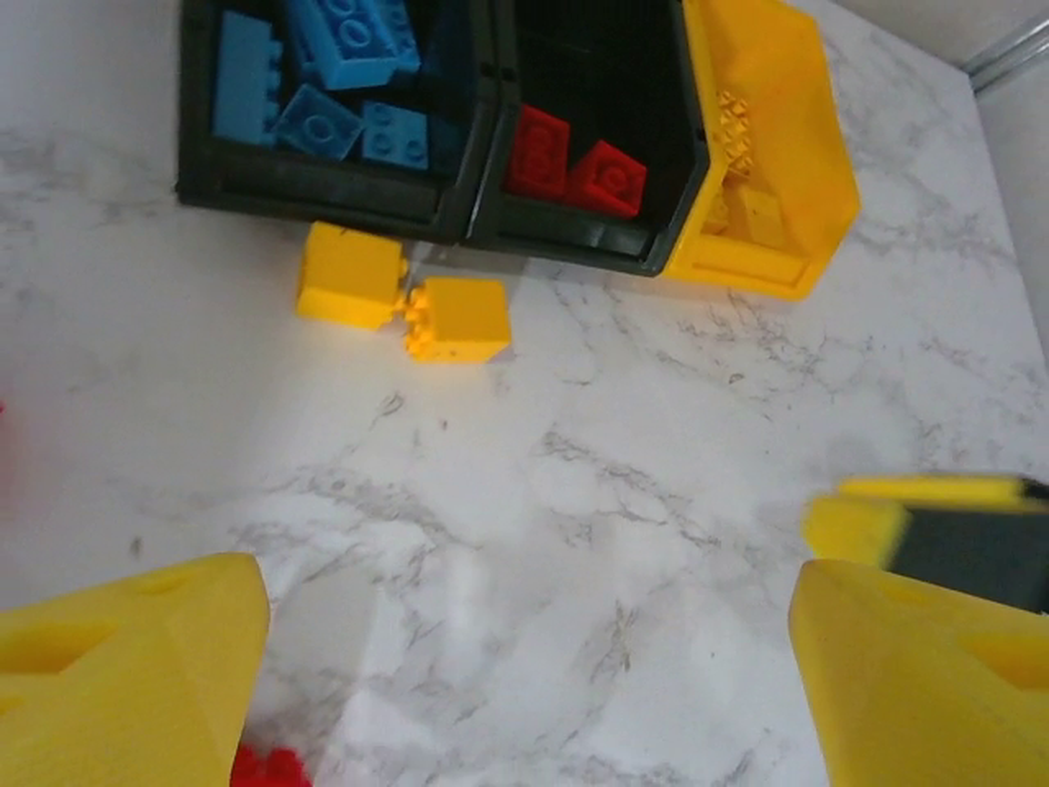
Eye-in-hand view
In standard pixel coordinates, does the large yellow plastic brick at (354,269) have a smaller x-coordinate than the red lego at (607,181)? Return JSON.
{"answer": "yes"}
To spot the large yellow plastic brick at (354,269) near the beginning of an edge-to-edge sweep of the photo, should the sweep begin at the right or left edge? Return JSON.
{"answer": "left"}
